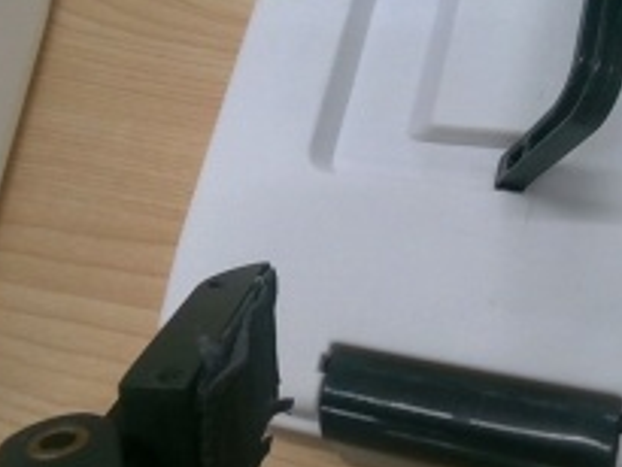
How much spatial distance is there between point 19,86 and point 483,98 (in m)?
0.181

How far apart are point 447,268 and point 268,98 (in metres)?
0.075

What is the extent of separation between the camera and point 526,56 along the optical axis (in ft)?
0.554

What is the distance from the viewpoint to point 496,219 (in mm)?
154

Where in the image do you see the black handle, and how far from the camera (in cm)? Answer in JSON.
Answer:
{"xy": [587, 65], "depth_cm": 11.9}

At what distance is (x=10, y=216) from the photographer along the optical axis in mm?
256

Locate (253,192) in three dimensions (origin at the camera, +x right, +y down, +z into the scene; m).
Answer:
(-0.015, -0.011, 0.184)

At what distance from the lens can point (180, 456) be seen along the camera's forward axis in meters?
0.071

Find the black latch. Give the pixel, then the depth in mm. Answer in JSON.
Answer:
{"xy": [474, 419], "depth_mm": 140}

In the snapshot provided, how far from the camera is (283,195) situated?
0.180 m

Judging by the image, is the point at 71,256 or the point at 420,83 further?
the point at 71,256

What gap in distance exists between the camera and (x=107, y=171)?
246mm

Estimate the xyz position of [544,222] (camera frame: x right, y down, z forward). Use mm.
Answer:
(55, -3, 149)

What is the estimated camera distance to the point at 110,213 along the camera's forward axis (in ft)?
0.783

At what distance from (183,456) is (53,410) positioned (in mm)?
168

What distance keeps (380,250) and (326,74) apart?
57 mm

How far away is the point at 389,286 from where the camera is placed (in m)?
0.159

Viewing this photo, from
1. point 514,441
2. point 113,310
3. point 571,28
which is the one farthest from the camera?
point 113,310

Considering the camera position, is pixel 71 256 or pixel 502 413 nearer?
pixel 502 413
